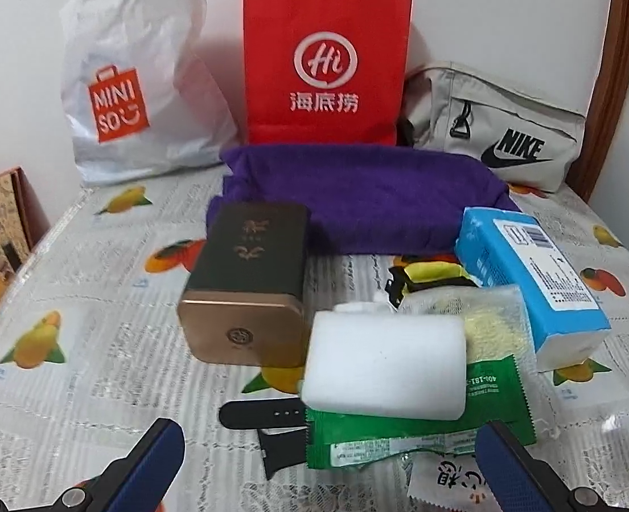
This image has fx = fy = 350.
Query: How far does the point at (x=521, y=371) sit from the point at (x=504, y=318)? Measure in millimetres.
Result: 37
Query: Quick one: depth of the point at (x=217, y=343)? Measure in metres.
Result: 0.221
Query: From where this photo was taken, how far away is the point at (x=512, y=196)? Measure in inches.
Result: 19.3
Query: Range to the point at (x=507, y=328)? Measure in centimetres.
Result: 19.8
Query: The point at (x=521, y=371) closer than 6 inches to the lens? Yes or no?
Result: no
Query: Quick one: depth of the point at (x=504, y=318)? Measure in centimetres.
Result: 20.1
